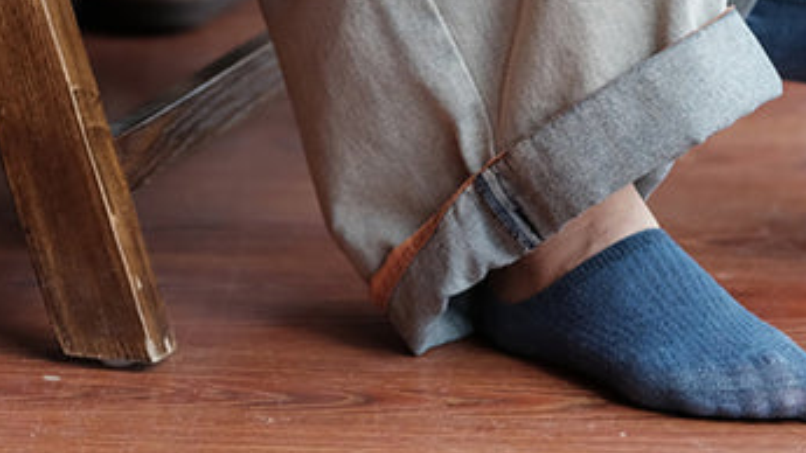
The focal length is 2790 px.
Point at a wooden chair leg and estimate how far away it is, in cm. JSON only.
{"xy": [40, 85], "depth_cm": 168.7}
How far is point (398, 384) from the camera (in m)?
1.70
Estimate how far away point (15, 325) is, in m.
1.79
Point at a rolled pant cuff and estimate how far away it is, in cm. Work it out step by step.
Position in the image: (573, 173)
Edge pixels: (386, 309), (755, 43)
Size in the image = √((755 - 386)² + (309 - 43)²) = 455 px
Real size ≈ 26.3 cm
Distance from the camera = focal length · real size / size in the image = 2790 · 26.3 / 455 = 161.3 cm
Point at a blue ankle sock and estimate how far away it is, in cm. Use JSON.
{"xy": [662, 337], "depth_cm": 164.9}
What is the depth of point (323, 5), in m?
1.67
